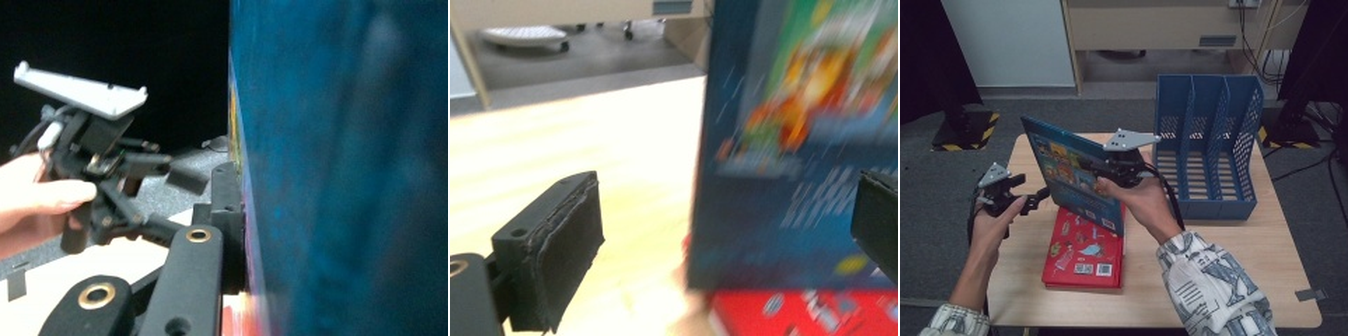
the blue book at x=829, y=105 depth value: 4.9 in
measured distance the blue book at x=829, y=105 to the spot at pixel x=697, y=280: 5.0 in
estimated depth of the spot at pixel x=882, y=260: 3.2 in
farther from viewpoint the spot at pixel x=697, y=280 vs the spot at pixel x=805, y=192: The spot at pixel x=697, y=280
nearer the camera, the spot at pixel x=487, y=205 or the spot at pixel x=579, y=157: The spot at pixel x=487, y=205
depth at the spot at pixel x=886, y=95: 4.8 in
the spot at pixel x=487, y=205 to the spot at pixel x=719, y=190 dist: 8.9 in
